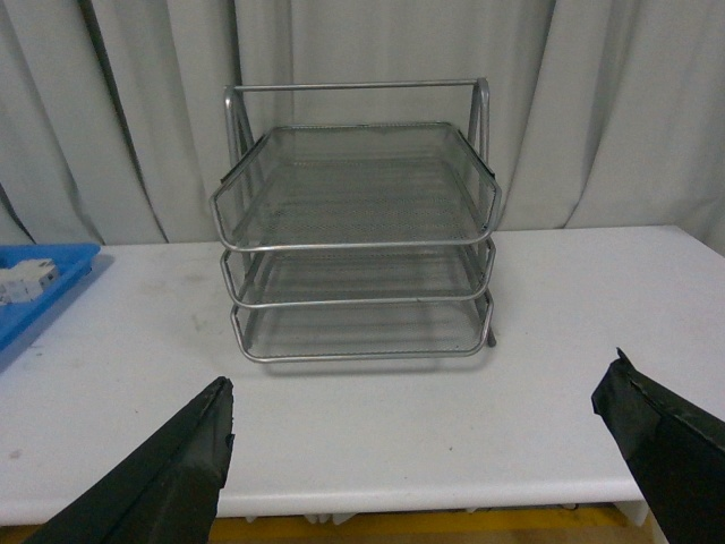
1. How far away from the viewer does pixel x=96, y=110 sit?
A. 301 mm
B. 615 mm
B. 615 mm
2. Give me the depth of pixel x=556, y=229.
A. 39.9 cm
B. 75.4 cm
B. 75.4 cm
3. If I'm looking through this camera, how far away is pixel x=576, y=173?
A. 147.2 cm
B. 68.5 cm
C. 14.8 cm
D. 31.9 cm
B. 68.5 cm
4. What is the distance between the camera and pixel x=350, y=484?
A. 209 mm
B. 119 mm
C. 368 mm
C. 368 mm
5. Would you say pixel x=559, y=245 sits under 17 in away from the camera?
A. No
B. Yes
A. No
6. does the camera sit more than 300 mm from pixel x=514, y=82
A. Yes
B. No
A. Yes
